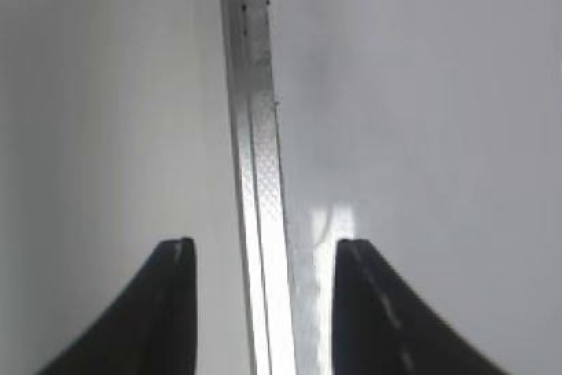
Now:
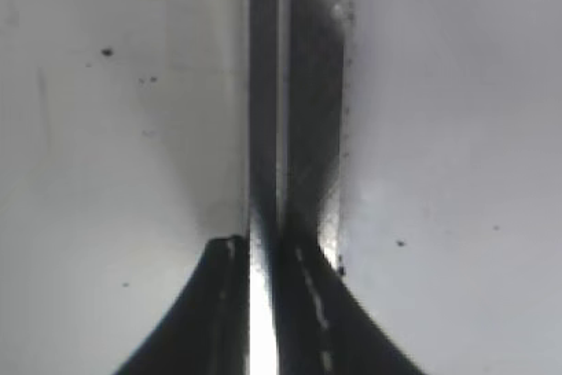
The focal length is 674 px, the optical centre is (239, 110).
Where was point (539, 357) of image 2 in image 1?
[361, 51]
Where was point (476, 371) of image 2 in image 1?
[334, 61]
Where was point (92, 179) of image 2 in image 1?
out of view
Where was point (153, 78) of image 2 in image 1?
out of view
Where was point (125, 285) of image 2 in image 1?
[173, 31]
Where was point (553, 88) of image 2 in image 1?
out of view
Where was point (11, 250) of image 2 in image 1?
[124, 15]
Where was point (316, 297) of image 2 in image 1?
on the gripper
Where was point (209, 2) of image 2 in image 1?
out of view
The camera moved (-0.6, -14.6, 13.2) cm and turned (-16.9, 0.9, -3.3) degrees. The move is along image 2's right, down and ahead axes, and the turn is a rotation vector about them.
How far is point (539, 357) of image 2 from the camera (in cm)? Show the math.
Same point in image 1: (361, 51)
Lens distortion: small
With the camera's turn undone = (361, 51) rotated by (16.9, -0.9, 3.3) degrees = (368, -153)
Shift in y = -153 - 357 = -510 px
Pixels from centre = -153 - 110 = -263 px
Depth = (focal length * move down - pixels from centre * move ahead) / shift = (674 * (-14.6) - (-263) * 13.2) / (-510) = (-9840.4 - (-3471.6)) / (-510) = -6368.8 / (-510) = 12.5 cm
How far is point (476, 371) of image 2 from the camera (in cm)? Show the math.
Same point in image 1: (334, 61)
Lens distortion: small
With the camera's turn undone = (334, 61) rotated by (16.9, -0.9, 3.3) degrees = (338, -143)
Shift in y = -143 - 371 = -514 px
Pixels from centre = -143 - 110 = -253 px
Depth = (focal length * move down - pixels from centre * move ahead) / shift = (674 * (-14.6) - (-253) * 13.2) / (-514) = (-9840.4 - (-3339.6)) / (-514) = -6500.8 / (-514) = 12.6 cm
